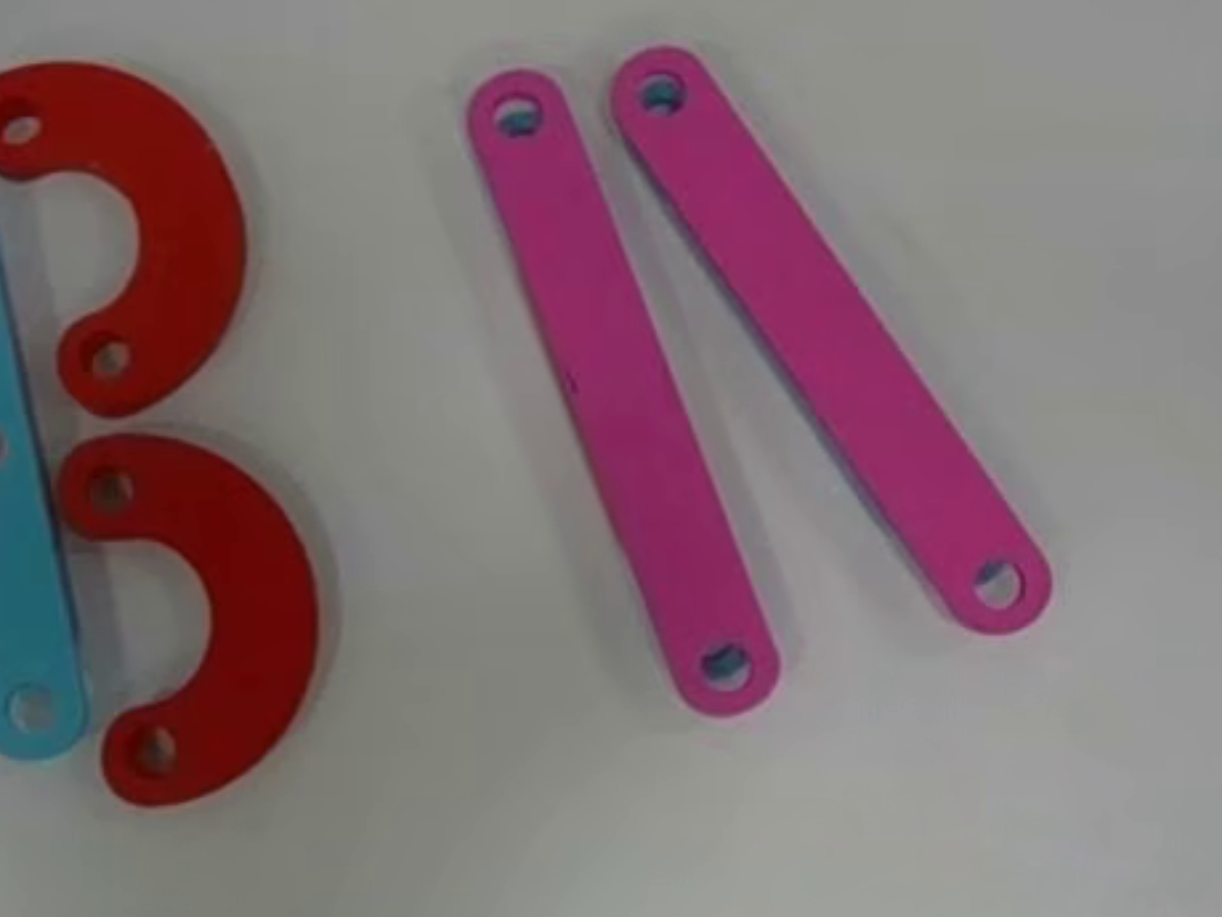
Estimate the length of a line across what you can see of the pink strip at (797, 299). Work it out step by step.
Real size ≈ 13.2 cm
Endpoints: (630, 58), (1024, 626)
Size in pixels = √((1024 − 630)² + (626 − 58)²) = 691 px
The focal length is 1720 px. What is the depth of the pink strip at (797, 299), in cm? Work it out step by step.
Distance from the camera = focal length × real size / size in pixels = 1720 × 13.2 / 691 = 32.9 cm
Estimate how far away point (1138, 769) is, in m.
0.32
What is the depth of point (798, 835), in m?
0.32
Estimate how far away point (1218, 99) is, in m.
0.34
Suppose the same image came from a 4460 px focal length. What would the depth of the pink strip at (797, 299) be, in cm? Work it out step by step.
Distance from the camera = focal length × real size / size in pixels = 4460 × 13.2 / 691 = 85.2 cm
